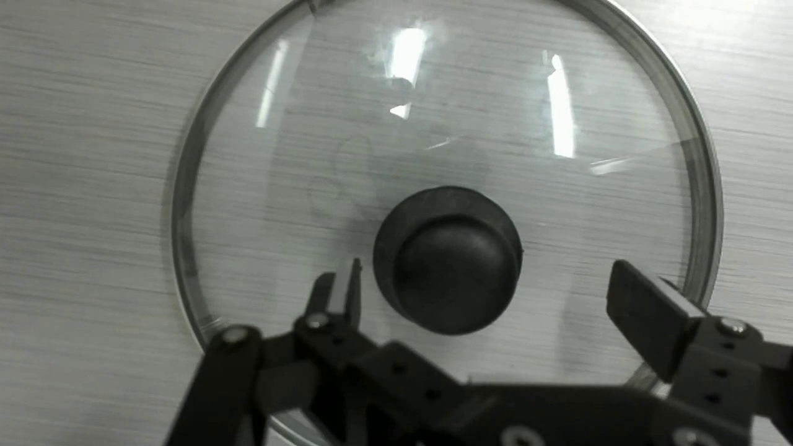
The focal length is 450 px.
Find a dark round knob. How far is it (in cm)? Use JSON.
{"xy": [447, 243], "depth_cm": 16.2}
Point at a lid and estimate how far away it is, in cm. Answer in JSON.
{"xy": [381, 101], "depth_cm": 20.7}
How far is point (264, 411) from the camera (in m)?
0.11
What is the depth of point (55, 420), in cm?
24.2
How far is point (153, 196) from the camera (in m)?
0.22
